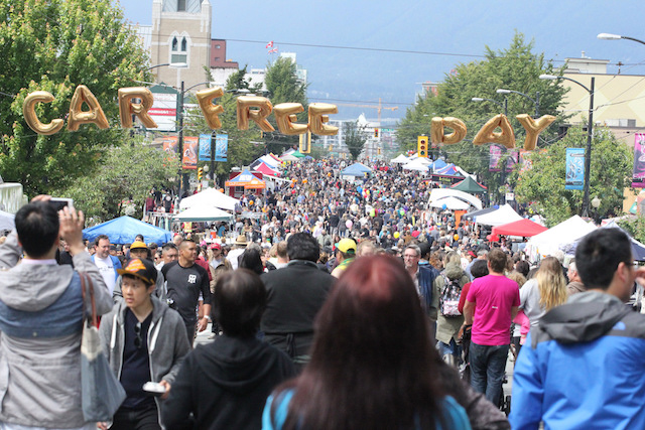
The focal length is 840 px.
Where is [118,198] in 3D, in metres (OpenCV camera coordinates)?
(-8.25, -0.65, 33.91)

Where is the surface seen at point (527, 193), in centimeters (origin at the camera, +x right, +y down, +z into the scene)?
(768, -79, 3141)

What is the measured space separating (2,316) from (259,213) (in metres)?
30.2

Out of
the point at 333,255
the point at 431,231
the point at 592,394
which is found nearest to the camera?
the point at 592,394

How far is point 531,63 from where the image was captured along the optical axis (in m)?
52.8

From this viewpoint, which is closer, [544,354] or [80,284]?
[544,354]

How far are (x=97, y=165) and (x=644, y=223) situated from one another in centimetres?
1774

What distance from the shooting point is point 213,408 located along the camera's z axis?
3.26 metres

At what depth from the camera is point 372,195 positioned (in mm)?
55156

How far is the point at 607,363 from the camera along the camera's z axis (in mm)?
3178

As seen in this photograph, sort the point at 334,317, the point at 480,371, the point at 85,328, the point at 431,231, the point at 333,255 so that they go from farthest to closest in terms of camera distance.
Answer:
the point at 431,231 → the point at 333,255 → the point at 480,371 → the point at 85,328 → the point at 334,317

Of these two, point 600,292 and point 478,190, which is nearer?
point 600,292

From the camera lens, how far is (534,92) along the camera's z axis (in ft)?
166

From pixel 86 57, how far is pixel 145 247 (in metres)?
18.4

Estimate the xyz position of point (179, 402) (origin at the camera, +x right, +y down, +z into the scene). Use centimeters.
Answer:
(-56, 73, 327)

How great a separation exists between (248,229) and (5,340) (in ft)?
88.1

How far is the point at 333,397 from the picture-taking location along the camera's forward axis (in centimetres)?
210

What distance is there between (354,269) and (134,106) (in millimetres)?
13700

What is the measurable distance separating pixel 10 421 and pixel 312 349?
7.55 feet

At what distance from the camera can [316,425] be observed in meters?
2.11

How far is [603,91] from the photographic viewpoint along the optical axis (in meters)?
71.6

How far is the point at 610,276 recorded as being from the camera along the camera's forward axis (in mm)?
3359

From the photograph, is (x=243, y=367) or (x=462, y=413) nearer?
(x=462, y=413)
